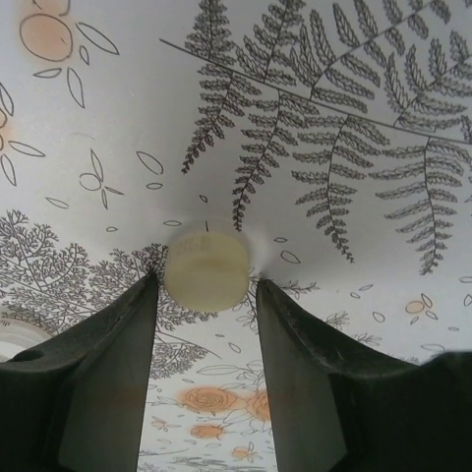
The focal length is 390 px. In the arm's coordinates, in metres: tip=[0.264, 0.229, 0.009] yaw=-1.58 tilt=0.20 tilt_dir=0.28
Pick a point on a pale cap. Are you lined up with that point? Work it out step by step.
Pale cap: at (206, 267)
Going straight down, the gripper lands at: (205, 284)
Error right in the image ≈ 0.001 m
Error up in the image ≈ 0.017 m
Image right, in the arm's axes = (cos(yaw), sin(yaw)) = (cos(-1.58), sin(-1.58)) = (-0.009, -1.000)
Image up, in the arm's axes = (-sin(yaw), cos(yaw)) = (1.000, -0.009)
Move = error right × image right + error up × image up = 0.001 × (-0.009, -1.000) + 0.017 × (1.000, -0.009) = (0.017, -0.001) m
Goal = tip + move = (0.264, 0.229) + (0.017, -0.001) = (0.281, 0.228) m
Length of the move = √(0.017² + (-0.001)²) = 0.017 m
Lined up (within 0.02 m)? 0.017 < 0.02, so yes
